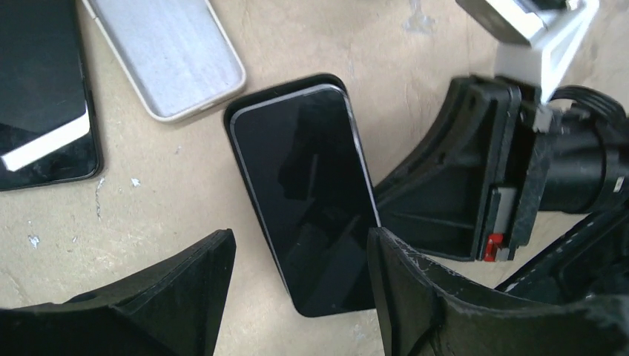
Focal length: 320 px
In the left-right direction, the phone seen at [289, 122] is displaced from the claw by 0.009 m left.
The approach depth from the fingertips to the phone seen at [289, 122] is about 0.062 m.
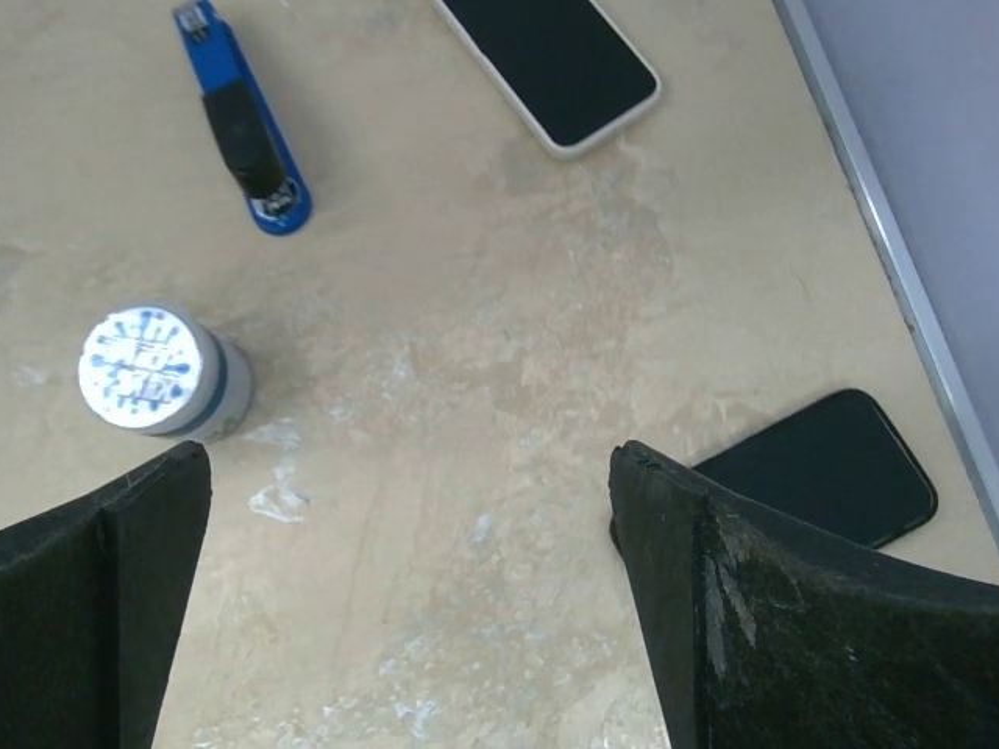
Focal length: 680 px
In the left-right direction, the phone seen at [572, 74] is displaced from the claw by 0.092 m right.
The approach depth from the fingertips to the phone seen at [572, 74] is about 0.305 m.
